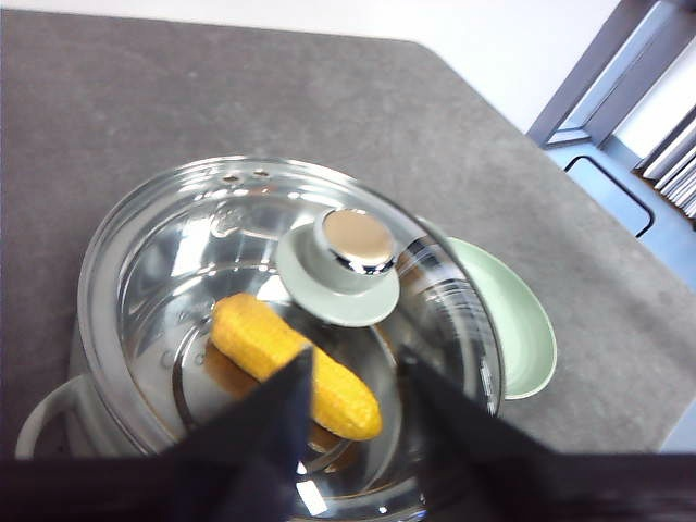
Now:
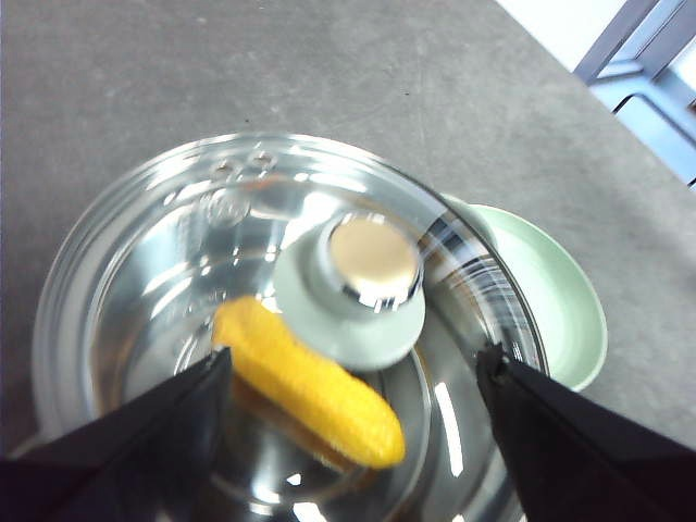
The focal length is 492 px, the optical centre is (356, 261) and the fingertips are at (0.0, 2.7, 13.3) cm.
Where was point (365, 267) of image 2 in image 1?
[352, 244]
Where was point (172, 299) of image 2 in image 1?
[181, 293]
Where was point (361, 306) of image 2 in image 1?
[350, 270]
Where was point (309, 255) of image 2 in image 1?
[305, 239]
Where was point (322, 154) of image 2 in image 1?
[311, 178]
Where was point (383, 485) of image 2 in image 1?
[363, 459]
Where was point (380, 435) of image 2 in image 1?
[360, 410]
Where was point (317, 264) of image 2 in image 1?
[313, 241]
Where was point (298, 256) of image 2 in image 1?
[296, 241]
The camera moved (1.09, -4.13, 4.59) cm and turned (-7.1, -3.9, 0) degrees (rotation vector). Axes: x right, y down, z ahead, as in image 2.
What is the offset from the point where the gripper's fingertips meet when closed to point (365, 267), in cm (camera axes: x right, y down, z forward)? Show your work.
Match in image 1: (352, 244)
Lens distortion: small
Corrected for the turn = (352, 244) rotated by (7.1, 3.9, 0) degrees = (386, 182)
Disparity in y = 182 - 267 = -85 px
Pixels from centre = 182 - 261 = -79 px
Depth = (focal length * move down - pixels from centre * move ahead) / disparity = (492 * (-4.13) - (-79) * 4.59) / (-85) = (-2031.96 - (-362.61)) / (-85) = -1669.35 / (-85) = 19.6 cm
Right of the camera = (x - centre x) * depth / focal length = (365 - 356) * 19.6 / 492 = 0.4 cm
Down from the camera = (y - centre y) * depth / focal length = (267 - 261) * 19.6 / 492 = 0.2 cm
Offset = (right, down, depth) - fingertips = (0.4, 0.2, 19.6) - (0.0, 2.7, 13.3) = (0.4, -2.5, 6.3) cm
Would the fingertips close on that exact spot? no
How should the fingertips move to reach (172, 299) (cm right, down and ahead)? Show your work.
Match in image 1: (181, 293)
Lens distortion: small
Corrected for the turn = (181, 293) rotated by (7.1, 3.9, 0) degrees = (218, 232)
Disparity in y = 232 - 299 = -67 px
Pixels from centre = 232 - 261 = -29 px
Depth = (focal length * move down - pixels from centre * move ahead) / disparity = (492 * (-4.13) - (-29) * 4.59) / (-67) = (-2031.96 - (-133.11)) / (-67) = -1898.85 / (-67) = 28.3 cm
Right of the camera = (x - centre x) * depth / focal length = (172 - 356) * 28.3 / 492 = -10.6 cm
Down from the camera = (y - centre y) * depth / focal length = (299 - 261) * 28.3 / 492 = 2.2 cm
Offset = (right, down, depth) - fingertips = (-10.6, 2.2, 28.3) - (0.0, 2.7, 13.3) = (-10.6, -0.5, 15.0) cm
Would the fingertips close on that exact spot? no
